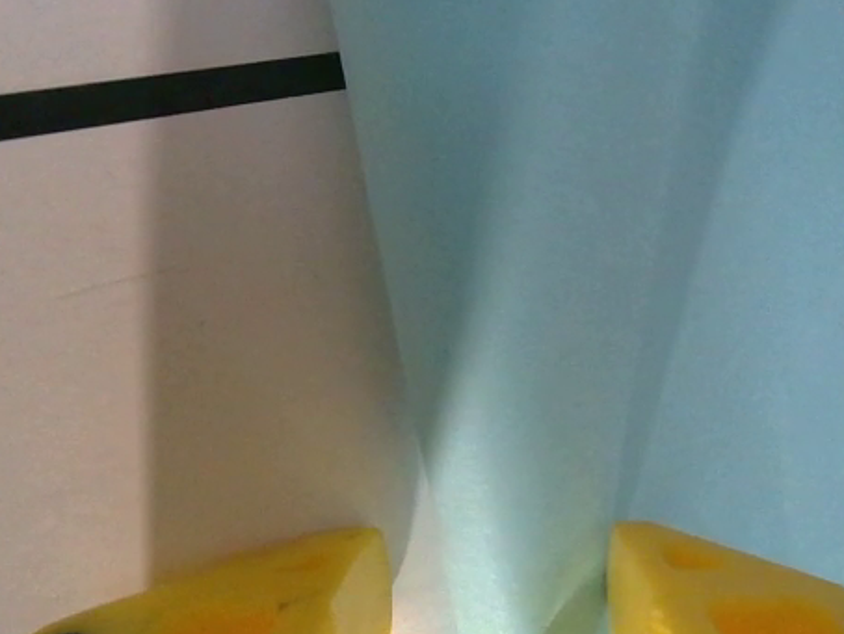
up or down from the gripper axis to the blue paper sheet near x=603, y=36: up
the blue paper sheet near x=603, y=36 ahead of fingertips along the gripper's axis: 28 millimeters
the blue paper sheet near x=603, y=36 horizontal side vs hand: right
